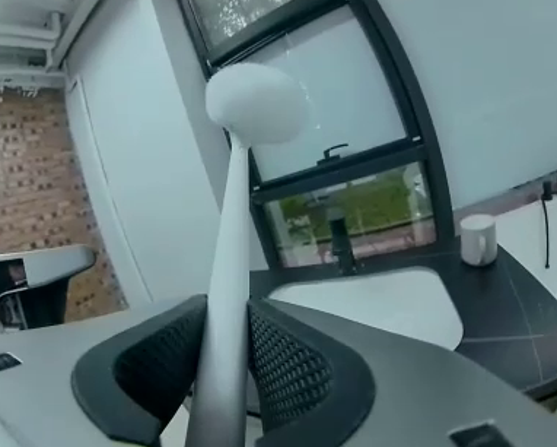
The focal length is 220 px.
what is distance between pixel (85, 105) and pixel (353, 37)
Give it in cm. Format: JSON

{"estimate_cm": 227.9}

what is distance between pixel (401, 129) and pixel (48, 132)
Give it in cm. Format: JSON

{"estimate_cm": 306.2}

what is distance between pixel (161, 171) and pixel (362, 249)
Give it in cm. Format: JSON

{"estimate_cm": 138.6}

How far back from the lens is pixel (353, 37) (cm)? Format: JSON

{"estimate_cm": 100.1}

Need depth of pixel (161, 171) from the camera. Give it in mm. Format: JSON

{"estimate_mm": 1266}

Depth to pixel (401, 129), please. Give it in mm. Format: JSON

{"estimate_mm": 1124}

